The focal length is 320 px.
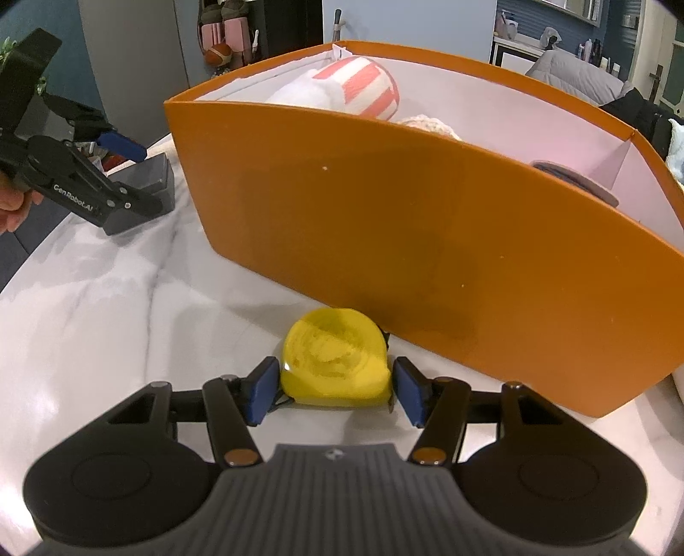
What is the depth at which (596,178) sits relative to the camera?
0.21 m

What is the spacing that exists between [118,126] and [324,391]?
229.0 cm

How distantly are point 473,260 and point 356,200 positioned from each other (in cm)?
5.0

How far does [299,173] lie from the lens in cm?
12.5

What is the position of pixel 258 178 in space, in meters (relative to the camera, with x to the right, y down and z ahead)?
(-0.037, -0.051, 0.140)

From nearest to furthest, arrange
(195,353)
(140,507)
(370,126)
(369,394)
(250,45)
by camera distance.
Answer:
1. (140,507)
2. (370,126)
3. (369,394)
4. (195,353)
5. (250,45)

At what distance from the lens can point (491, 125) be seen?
242 mm

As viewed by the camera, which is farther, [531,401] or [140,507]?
[531,401]

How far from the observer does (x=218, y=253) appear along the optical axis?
0.718ft

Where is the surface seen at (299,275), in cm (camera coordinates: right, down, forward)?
(-2.2, -0.8, 18.3)

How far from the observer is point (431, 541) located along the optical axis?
35 mm

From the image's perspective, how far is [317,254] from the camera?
159mm

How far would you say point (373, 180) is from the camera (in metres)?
0.11

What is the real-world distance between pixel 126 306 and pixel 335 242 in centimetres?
16.2

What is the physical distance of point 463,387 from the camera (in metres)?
0.09

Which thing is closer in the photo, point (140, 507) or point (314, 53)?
point (140, 507)

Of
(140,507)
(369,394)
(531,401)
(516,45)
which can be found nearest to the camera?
(140,507)

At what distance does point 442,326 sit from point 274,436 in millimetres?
99

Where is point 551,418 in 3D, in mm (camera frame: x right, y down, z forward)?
(56, 34, 65)

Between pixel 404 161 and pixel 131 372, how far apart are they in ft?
0.61

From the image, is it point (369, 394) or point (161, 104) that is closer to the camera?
point (369, 394)

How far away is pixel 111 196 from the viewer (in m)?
0.18

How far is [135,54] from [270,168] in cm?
234.0
